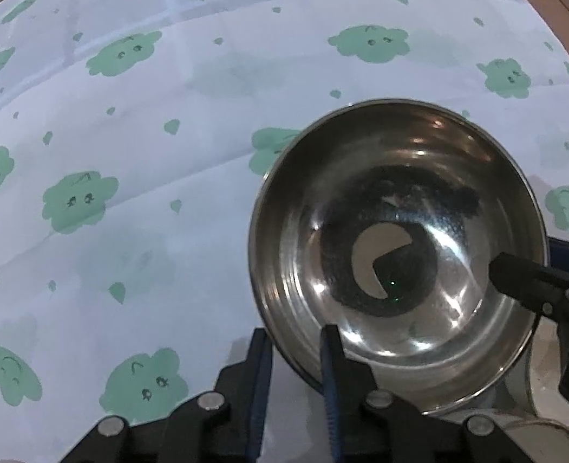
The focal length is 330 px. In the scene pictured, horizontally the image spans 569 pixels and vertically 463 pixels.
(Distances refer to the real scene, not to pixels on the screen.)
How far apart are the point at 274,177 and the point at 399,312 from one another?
0.264 ft

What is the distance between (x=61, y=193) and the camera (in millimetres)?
199

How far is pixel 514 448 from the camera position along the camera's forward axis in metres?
0.048

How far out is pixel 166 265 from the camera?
0.190 m

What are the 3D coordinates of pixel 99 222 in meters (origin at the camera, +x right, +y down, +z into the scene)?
(-0.122, -0.008, 0.195)

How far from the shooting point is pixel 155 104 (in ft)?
0.701

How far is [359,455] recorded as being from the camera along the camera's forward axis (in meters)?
0.059

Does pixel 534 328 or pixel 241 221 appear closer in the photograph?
pixel 534 328

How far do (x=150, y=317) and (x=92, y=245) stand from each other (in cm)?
6.3

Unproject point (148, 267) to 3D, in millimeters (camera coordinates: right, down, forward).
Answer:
(-83, 21, 190)

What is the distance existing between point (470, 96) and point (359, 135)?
0.512 feet

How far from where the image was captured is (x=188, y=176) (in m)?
0.202

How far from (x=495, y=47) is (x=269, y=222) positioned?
0.948ft

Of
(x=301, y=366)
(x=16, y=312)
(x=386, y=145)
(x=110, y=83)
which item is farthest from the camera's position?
(x=110, y=83)

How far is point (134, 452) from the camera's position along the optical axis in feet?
0.199

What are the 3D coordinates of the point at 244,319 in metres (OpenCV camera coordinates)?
(-0.023, 0.050, 0.185)

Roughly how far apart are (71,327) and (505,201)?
0.262 m

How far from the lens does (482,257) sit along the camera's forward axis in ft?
0.445

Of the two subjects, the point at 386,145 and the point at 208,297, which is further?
the point at 208,297

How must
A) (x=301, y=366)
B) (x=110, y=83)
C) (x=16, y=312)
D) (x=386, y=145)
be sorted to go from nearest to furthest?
(x=301, y=366)
(x=386, y=145)
(x=16, y=312)
(x=110, y=83)

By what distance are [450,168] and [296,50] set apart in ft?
0.504

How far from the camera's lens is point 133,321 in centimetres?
18.3

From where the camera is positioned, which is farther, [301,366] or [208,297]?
[208,297]
